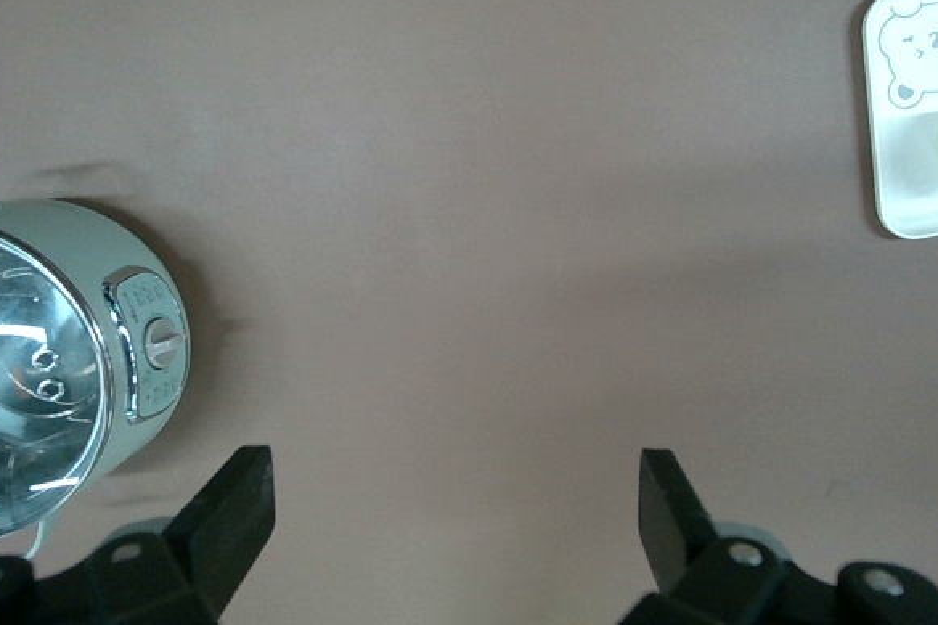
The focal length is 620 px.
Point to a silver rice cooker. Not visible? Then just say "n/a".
x=57, y=354
